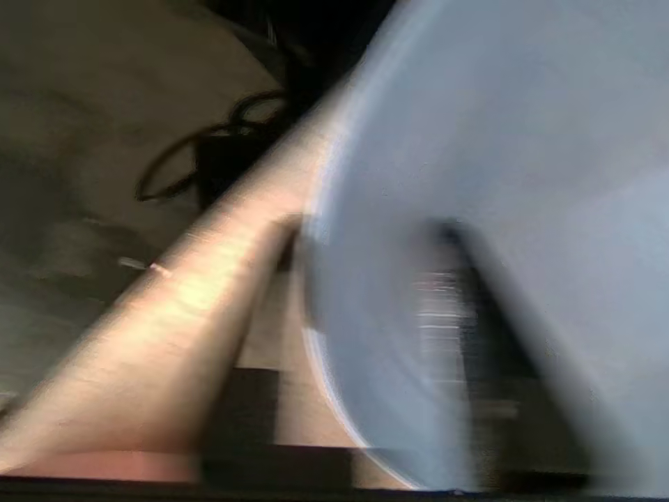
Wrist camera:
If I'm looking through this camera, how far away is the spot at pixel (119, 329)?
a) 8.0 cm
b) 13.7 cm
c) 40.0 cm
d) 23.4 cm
b)
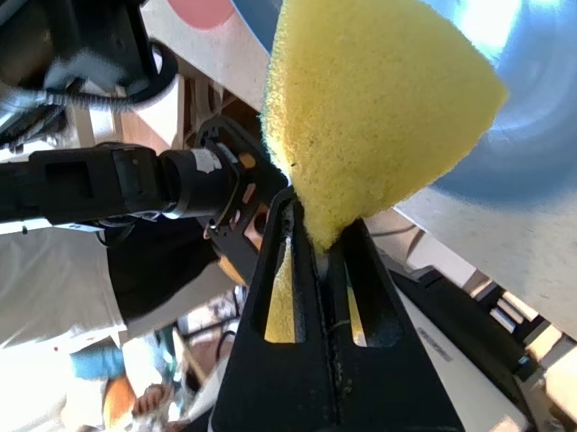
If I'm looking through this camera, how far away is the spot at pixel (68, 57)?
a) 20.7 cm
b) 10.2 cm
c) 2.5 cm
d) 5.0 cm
a)
